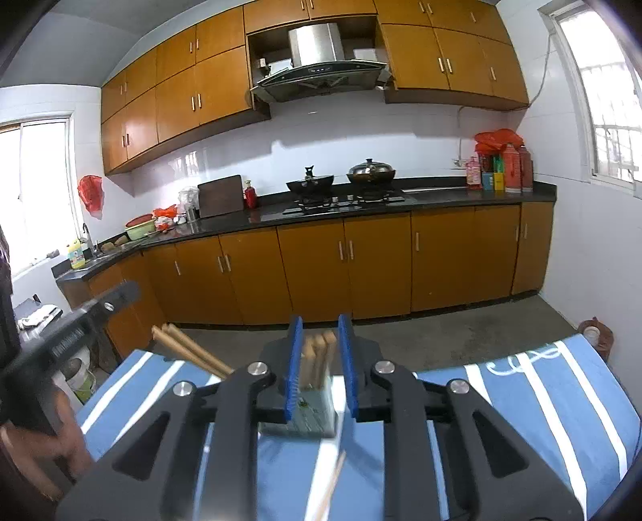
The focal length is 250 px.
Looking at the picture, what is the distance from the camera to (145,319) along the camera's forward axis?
1502mm

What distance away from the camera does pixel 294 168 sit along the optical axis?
178.1 cm

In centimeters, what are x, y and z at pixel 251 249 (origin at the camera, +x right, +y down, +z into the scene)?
(-40.9, -7.0, 143.4)

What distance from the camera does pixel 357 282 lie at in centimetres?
145.8

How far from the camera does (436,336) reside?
132.4cm

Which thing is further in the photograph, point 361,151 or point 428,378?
point 361,151

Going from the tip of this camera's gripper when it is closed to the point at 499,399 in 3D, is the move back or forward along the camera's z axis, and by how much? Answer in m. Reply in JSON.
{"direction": "forward", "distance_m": 0.165}

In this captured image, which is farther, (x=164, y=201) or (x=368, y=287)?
(x=164, y=201)

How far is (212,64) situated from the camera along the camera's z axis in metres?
1.178

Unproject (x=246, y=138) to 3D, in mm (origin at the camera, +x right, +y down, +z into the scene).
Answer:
(-587, -976, 1728)

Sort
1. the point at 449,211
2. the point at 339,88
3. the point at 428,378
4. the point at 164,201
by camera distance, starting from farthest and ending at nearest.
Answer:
the point at 164,201
the point at 339,88
the point at 449,211
the point at 428,378

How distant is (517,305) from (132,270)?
2.840m

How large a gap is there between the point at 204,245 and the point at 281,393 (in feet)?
5.129

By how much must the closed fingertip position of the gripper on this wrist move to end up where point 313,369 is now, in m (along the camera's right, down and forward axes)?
(-0.007, 0.061, 0.078)

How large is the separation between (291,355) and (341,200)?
1449 mm

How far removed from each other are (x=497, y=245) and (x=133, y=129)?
2843mm

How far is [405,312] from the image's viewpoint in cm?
151.9

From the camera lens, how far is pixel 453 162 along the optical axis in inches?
64.17

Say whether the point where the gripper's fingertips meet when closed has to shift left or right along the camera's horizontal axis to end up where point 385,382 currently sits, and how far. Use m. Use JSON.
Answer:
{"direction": "right", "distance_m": 0.021}

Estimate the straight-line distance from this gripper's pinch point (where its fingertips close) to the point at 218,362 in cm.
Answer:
18.0

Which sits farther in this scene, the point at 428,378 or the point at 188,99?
the point at 188,99

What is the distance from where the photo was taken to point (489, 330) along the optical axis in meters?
1.230

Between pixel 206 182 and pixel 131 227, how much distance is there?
2.699 feet

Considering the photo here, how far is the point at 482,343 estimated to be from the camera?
1160mm

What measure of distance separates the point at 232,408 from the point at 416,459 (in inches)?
2.04

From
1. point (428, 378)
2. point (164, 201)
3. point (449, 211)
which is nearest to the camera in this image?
point (428, 378)

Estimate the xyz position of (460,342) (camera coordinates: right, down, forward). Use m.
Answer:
(0.817, 0.474, 1.222)
